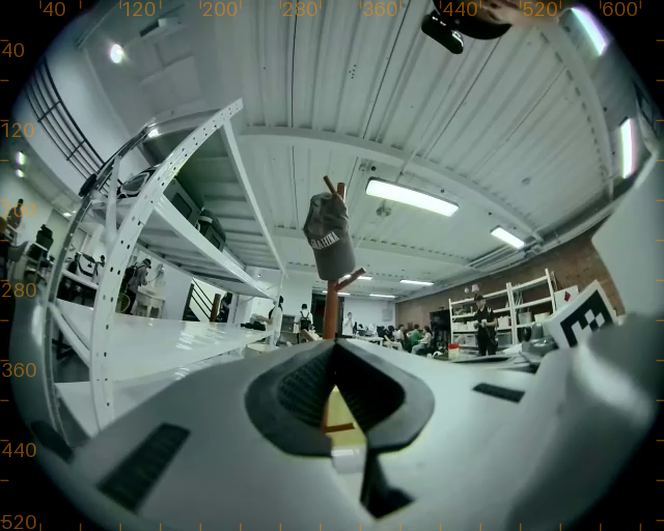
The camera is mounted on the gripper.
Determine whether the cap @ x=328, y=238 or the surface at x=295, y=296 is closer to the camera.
Closer: the cap @ x=328, y=238

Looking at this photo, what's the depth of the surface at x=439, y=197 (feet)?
4.6 ft.

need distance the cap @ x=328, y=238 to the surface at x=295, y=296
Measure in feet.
They're about 17.2 ft apart.

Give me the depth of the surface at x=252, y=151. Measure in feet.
Depth: 4.7 ft.

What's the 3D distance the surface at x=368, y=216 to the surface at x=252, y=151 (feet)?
Around 6.0 ft.

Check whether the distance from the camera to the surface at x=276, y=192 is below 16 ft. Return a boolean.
true

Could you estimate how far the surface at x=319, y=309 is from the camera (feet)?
Looks like 20.0 ft.

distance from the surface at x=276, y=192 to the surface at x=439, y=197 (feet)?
Just about 6.8 ft.

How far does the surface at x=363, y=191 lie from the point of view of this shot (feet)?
That's 6.3 ft.

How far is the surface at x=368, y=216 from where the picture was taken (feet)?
It's roughly 7.8 ft from the lens.

